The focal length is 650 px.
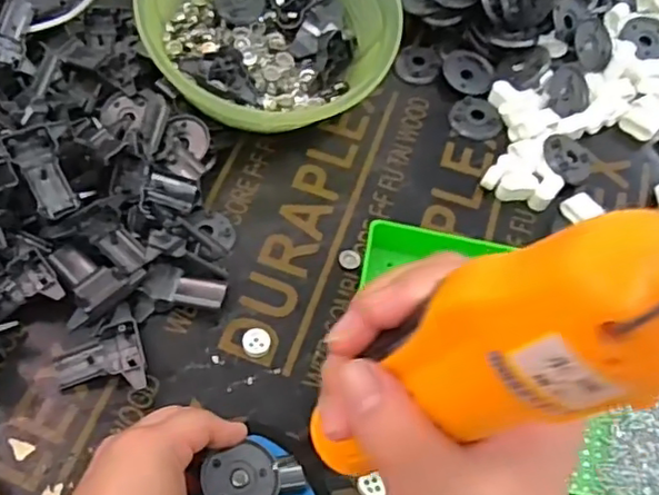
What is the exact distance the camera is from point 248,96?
19.06 inches

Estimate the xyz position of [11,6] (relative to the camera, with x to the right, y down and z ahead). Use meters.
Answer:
(-0.261, -0.197, 0.504)

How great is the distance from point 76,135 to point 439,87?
0.988ft

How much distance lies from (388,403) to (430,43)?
45.2 centimetres

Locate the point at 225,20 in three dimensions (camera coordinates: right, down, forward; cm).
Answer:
(-8.8, -18.2, 52.3)

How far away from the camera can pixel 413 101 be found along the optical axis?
0.547 meters

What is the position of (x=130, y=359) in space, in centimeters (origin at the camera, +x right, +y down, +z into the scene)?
(-12.5, 7.0, 38.6)

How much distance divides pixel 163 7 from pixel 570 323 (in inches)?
17.82

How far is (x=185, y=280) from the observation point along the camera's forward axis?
16.44 inches

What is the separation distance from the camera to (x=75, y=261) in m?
0.402

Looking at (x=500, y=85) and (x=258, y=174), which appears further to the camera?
(x=500, y=85)

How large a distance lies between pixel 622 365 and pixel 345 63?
0.433m

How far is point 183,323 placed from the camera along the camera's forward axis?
1.367ft

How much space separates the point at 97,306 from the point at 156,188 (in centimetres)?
10.0

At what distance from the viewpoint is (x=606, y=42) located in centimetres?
56.7

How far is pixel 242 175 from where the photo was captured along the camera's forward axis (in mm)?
488

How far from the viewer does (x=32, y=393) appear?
38.0 cm

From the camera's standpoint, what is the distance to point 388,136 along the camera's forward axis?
526 millimetres

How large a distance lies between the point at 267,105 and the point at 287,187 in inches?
2.67
